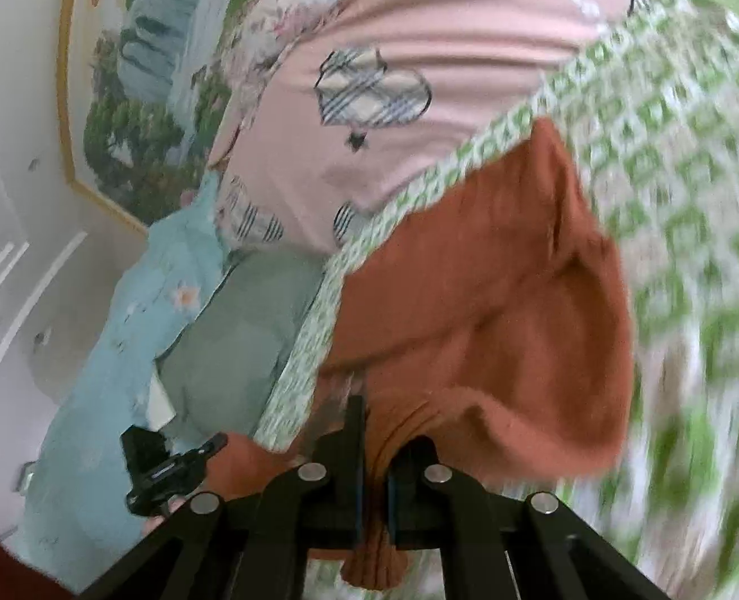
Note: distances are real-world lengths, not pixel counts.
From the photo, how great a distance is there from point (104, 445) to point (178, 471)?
19.74 inches

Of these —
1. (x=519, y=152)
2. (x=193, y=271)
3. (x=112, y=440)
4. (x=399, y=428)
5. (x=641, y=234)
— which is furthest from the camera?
(x=193, y=271)

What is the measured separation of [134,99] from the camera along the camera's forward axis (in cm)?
89.1

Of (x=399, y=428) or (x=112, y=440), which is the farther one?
(x=112, y=440)

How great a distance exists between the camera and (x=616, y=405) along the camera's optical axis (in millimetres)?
138

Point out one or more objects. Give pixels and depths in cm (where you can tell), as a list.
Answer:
- sweater [486, 306]: 32.4 cm
- blanket [712, 226]
- grey-green pillow [239, 339]: 77.4 cm

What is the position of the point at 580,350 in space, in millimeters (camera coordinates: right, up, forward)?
(131, -30, 186)

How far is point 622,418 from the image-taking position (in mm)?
131

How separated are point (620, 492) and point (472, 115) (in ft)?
1.819

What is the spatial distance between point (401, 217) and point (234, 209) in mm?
496

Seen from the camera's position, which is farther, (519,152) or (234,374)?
(234,374)

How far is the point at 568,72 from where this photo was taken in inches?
13.59

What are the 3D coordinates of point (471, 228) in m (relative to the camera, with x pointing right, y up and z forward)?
(0.130, 0.092, 0.422)

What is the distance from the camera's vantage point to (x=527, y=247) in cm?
30.1

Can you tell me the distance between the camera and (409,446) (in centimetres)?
8.7

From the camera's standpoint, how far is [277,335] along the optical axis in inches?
31.74

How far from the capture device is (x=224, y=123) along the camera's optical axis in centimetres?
88.6

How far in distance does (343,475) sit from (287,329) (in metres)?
0.769
